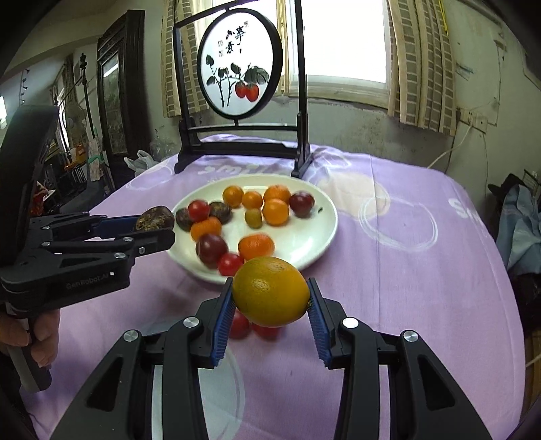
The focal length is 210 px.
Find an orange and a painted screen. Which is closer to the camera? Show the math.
Orange: pixel (271, 291), depth: about 9.6 cm
Painted screen: pixel (239, 68), depth: about 35.8 cm
Comparison: 9.6 < 35.8
Answer: orange
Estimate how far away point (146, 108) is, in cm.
119.9
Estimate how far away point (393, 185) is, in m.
0.381
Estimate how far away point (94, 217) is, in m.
0.139
